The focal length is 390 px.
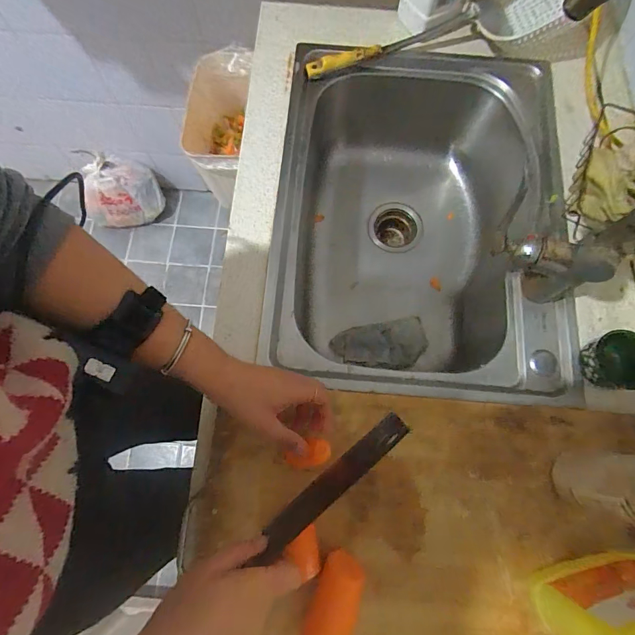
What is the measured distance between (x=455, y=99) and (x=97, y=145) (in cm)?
113.6

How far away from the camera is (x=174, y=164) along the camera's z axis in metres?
1.35

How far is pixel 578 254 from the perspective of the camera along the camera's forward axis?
436mm

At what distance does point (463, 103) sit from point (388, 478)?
644 mm

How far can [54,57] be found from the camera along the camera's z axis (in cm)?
100.4

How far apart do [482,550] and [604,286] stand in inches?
15.35

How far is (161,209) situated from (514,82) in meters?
1.19

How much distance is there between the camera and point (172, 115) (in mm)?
1143

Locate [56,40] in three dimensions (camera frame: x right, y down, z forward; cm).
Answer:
(-63.5, -67.3, 95.8)

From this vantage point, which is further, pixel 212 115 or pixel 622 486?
pixel 212 115

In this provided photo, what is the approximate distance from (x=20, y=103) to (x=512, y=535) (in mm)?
1536

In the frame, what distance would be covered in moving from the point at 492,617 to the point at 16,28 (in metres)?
1.45

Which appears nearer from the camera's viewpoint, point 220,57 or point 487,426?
point 487,426

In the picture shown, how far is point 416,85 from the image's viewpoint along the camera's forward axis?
2.263ft

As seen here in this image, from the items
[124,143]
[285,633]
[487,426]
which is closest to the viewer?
[285,633]

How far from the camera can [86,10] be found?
0.88 meters

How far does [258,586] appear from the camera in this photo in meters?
0.31

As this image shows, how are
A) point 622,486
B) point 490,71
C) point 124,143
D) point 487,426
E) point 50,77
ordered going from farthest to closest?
point 124,143, point 50,77, point 490,71, point 487,426, point 622,486

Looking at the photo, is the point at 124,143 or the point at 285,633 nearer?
the point at 285,633

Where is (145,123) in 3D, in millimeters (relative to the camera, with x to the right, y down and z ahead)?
(-517, -583, 1185)

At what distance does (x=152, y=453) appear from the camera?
1.22 m

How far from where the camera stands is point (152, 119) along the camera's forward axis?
3.835ft

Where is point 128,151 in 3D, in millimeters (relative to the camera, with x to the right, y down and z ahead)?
(-624, -549, 1305)
